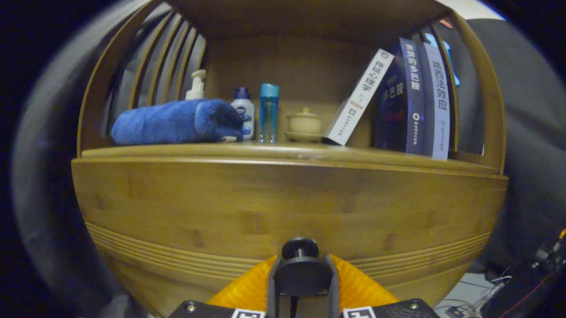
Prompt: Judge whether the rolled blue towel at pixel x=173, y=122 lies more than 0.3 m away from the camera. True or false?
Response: False.

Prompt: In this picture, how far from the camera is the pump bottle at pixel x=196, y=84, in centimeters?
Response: Approximately 38 cm.

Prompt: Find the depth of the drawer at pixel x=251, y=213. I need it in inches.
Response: Approximately 5 in.

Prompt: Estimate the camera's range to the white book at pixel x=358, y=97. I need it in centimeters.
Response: Approximately 31 cm.

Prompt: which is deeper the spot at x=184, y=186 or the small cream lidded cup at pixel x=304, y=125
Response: The small cream lidded cup at pixel x=304, y=125.

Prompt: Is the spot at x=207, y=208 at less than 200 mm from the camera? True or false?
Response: True.

